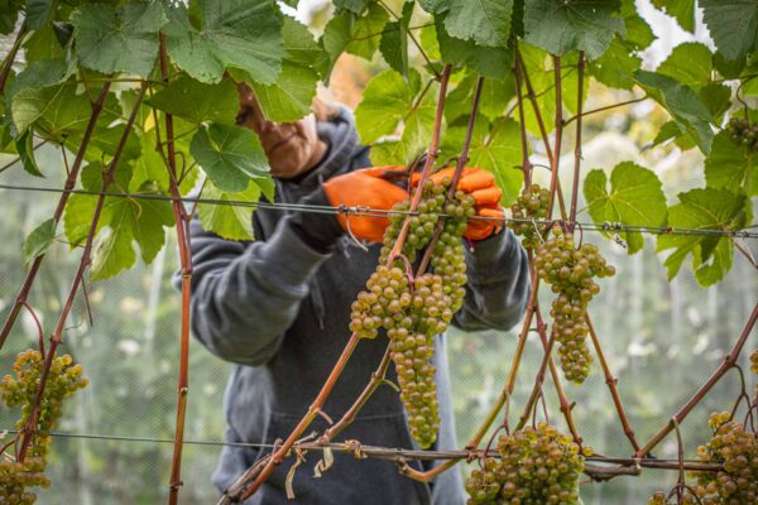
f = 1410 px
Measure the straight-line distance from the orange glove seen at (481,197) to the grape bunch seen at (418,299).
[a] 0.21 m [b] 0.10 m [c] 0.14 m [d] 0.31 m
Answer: a
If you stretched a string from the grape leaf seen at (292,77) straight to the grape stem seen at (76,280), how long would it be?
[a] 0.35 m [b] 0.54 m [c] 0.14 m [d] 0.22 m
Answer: a
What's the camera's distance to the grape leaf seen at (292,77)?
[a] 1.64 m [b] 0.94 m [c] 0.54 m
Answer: a
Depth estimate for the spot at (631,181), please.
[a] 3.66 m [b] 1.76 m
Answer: b
